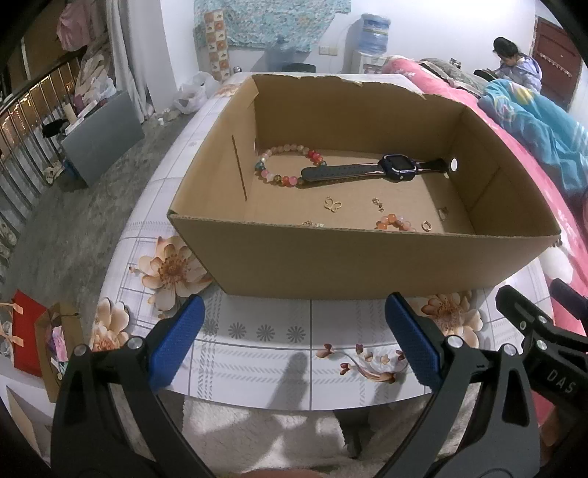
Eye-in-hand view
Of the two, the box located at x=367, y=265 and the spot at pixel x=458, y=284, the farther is the spot at pixel x=458, y=284.
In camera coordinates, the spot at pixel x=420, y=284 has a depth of sixteen centimetres.
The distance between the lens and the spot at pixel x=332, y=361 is sixteen centimetres.
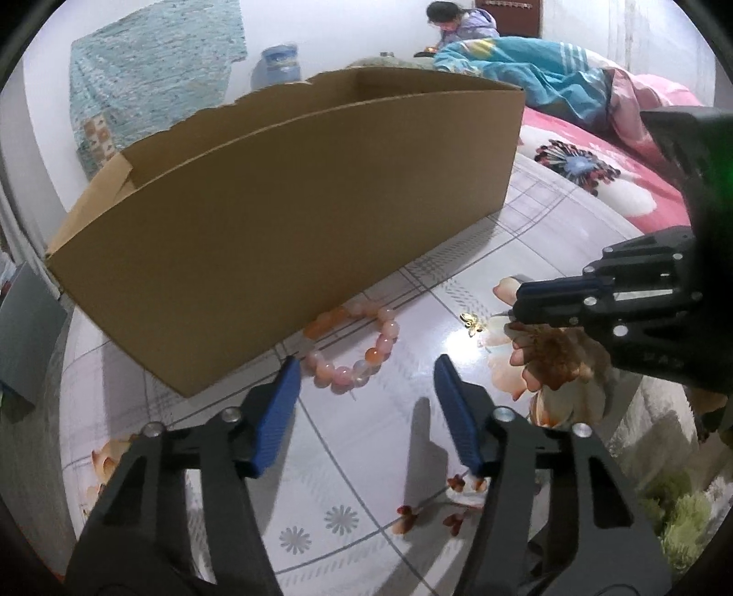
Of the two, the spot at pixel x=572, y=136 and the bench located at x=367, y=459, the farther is the spot at pixel x=572, y=136.
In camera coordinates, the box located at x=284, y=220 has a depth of eleven centimetres.
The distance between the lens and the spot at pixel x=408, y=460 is eleven centimetres.
